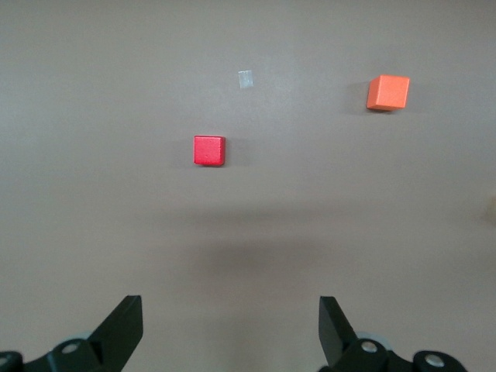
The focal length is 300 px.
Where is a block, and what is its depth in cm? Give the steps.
Position in the image: (388, 89)
Endpoints: (369, 90), (407, 95)
Size in the image = √((407 − 369)² + (95 − 90)²) = 38 px
True size ≈ 6.0 cm
Distance from the camera = focal length × true size ÷ size in the image = 300 × 6.0 ÷ 38 = 47.4 cm
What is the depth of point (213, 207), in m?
0.581
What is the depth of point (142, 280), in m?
0.610
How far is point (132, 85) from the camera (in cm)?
54.5
